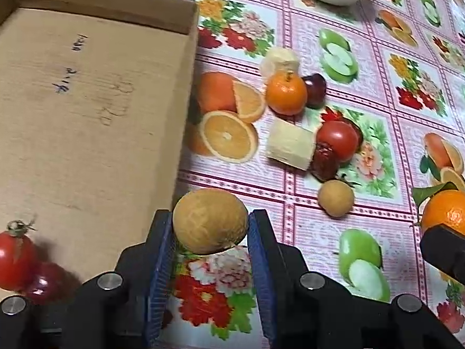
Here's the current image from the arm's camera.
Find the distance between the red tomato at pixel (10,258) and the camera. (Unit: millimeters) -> Approximately 135 millimeters.
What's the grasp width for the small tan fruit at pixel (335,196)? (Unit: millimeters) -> I'd say 26 millimeters.
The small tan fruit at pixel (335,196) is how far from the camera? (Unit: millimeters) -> 216 millimeters or so.
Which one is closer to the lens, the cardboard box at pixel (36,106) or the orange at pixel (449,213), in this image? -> The orange.
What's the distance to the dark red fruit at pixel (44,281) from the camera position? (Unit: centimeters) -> Roughly 14.1 centimeters from the viewpoint.
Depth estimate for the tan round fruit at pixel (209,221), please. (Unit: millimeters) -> The camera is 111 millimeters from the tan round fruit at pixel (209,221).
